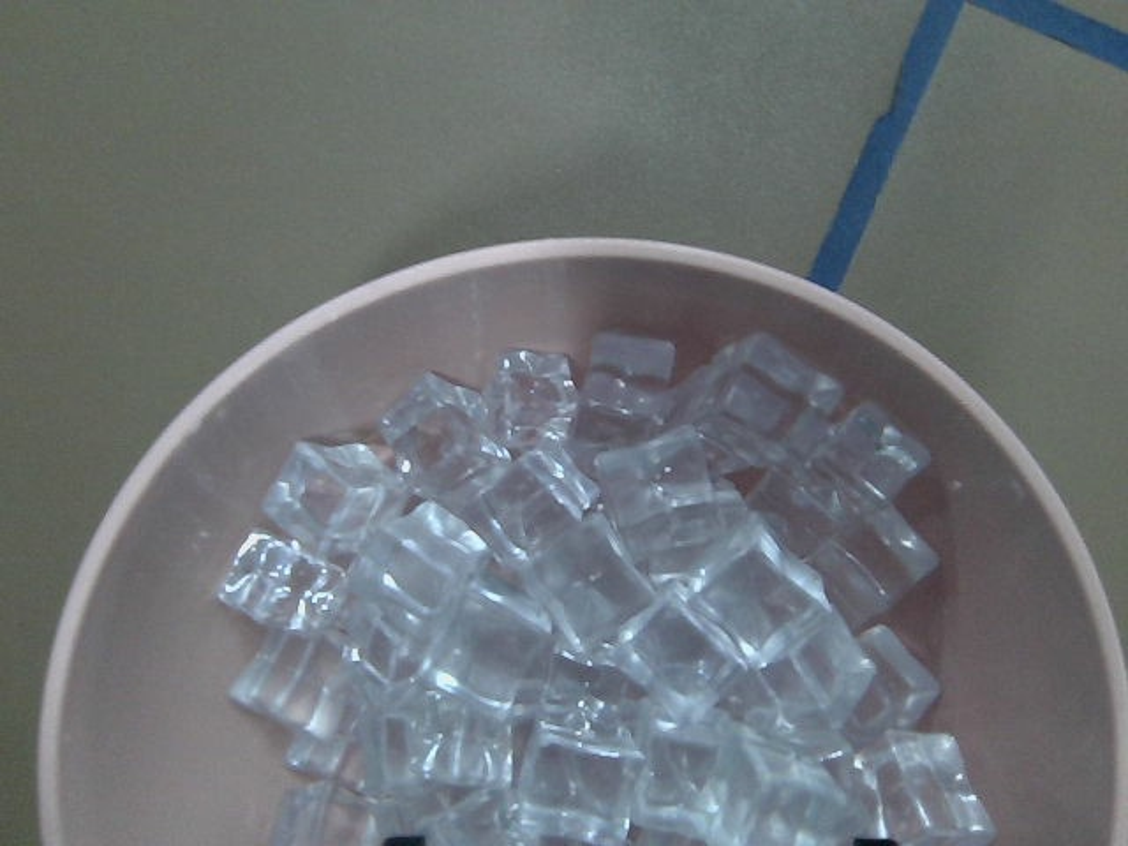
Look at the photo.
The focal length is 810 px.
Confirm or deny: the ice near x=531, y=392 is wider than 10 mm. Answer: Yep
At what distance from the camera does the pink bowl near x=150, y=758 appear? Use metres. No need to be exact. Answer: It's about 0.18 m away.
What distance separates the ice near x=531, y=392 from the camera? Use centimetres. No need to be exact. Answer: The depth is 20 cm.
